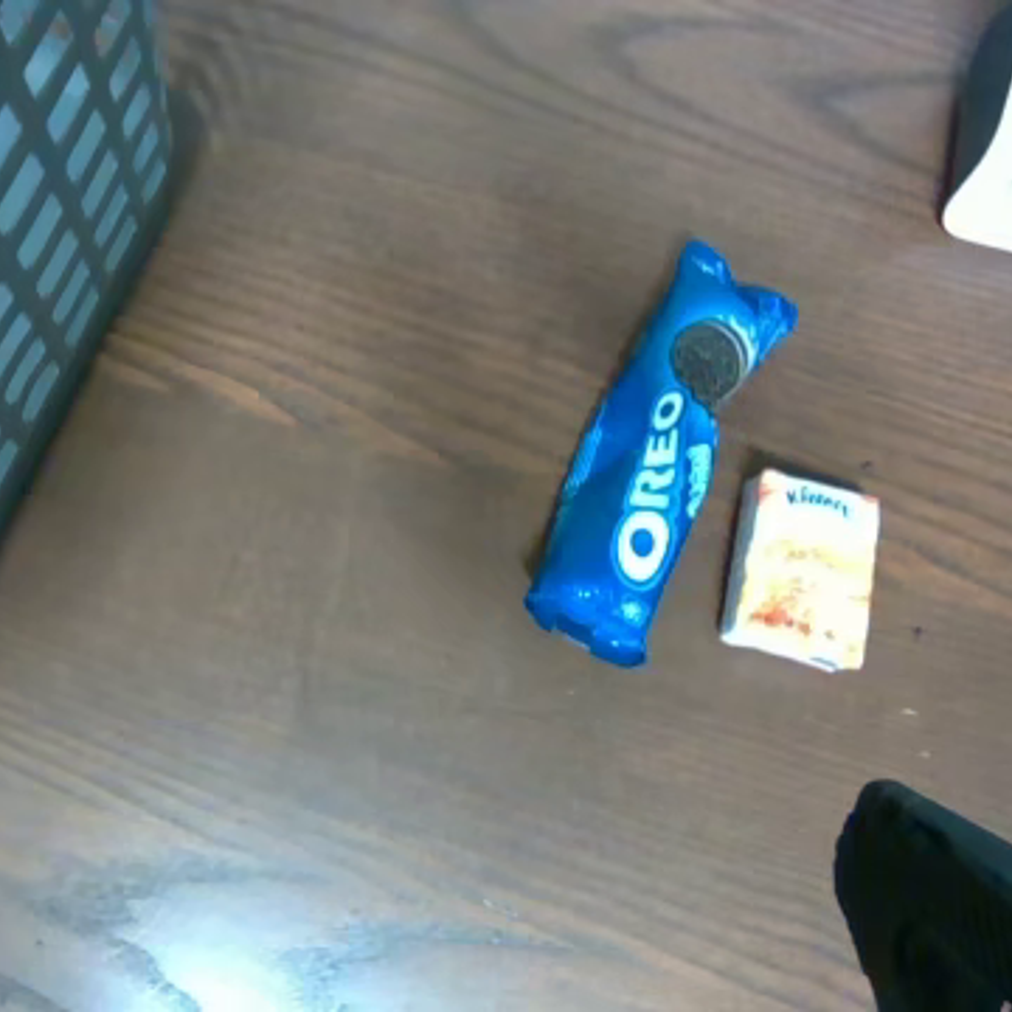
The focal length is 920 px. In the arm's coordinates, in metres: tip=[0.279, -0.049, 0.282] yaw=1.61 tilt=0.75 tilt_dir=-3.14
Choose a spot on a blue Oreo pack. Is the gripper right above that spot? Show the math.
Blue Oreo pack: at (639, 476)
Where the gripper would land: (371, 793)
Gap right in the image ≈ 0.110 m
Gap up in the image ≈ 0.129 m
Image right, in the arm's axes = (cos(yaw), sin(yaw)) = (cos(1.61), sin(1.61)) = (-0.039, 0.999)
Image up, in the arm's axes = (-sin(yaw), cos(yaw)) = (-0.999, -0.039)
Move = gap right × image right + gap up × image up = 0.110 × (-0.039, 0.999) + 0.129 × (-0.999, -0.039) = (-0.133, 0.105) m
New position = tip + move = (0.279, -0.049) + (-0.133, 0.105) = (0.146, 0.056) m
Distance to move = √((-0.133)² + 0.105²) = 0.169 m
Lined up (within 0.02 m)? 0.169 ≥ 0.02, so no
